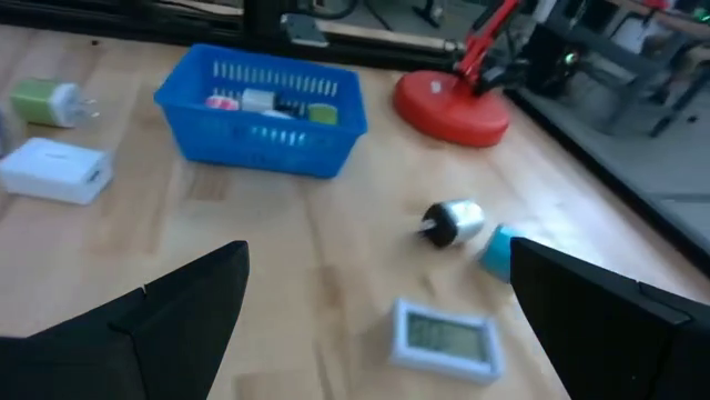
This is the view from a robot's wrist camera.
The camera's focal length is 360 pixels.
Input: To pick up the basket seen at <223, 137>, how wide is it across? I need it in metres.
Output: Around 0.149 metres, I'd say.
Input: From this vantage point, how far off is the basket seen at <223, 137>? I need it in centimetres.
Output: 27.2 centimetres or so.
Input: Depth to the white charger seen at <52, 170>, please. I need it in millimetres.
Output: Approximately 224 millimetres.
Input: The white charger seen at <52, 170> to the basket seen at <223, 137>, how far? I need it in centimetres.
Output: Roughly 10.7 centimetres in a straight line.
